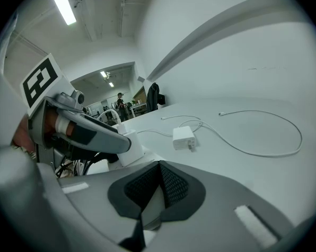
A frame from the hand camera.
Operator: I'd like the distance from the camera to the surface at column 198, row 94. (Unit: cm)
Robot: Estimated at 96.7 cm.
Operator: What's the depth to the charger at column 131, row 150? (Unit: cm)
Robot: Close to 13.1 cm.
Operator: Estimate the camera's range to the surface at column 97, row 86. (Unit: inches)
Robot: It's roughly 171.1 in from the lens.
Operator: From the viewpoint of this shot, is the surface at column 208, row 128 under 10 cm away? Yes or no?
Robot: no
